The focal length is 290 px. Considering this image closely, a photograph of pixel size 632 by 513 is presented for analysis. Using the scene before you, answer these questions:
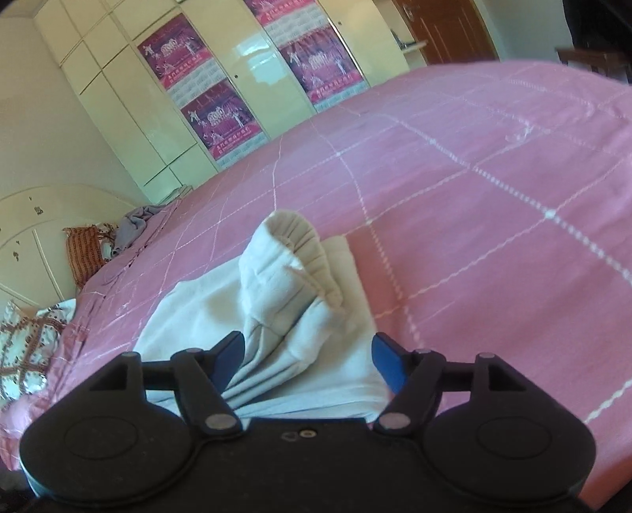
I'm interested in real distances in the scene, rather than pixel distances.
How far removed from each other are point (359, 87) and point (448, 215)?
5.998ft

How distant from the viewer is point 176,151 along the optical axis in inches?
70.46

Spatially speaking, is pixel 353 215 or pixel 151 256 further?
pixel 151 256

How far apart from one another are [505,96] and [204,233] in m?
0.721

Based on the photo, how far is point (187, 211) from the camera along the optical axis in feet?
3.500

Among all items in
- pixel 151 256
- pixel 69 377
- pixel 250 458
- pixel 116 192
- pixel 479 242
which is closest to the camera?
pixel 250 458

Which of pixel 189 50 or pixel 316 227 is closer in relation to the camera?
pixel 316 227

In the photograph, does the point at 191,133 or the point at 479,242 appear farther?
the point at 191,133

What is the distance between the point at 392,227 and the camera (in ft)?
0.993

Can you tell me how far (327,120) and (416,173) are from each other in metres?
0.709

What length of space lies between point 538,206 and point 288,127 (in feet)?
6.093

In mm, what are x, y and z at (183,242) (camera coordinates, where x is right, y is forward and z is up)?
(-323, 695, 64)

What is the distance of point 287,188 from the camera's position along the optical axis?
1.895 ft

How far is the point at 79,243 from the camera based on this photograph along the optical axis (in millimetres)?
1053

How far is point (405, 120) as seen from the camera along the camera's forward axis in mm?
537

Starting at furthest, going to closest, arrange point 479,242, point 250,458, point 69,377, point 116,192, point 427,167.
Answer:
point 116,192 → point 69,377 → point 427,167 → point 479,242 → point 250,458

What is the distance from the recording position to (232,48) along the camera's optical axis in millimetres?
1446

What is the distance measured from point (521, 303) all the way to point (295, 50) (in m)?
1.970

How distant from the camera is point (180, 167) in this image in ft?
6.104

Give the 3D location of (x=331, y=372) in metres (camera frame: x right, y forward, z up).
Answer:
(0.013, 0.175, -0.065)

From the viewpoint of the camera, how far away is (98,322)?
0.700m

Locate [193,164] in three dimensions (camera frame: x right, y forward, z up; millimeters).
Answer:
(-829, 1865, 729)

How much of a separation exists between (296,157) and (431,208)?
0.497m
